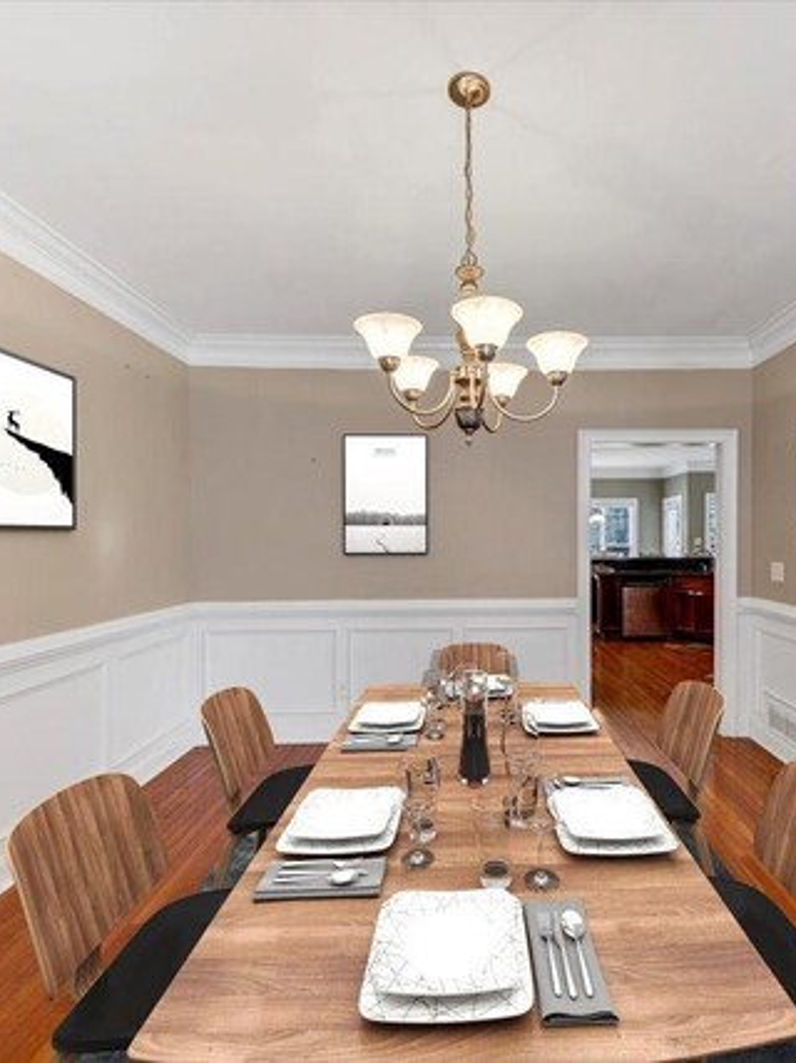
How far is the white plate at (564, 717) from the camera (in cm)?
230.3
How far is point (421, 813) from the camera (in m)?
1.590
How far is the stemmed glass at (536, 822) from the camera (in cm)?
148.1
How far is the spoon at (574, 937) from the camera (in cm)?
108.5
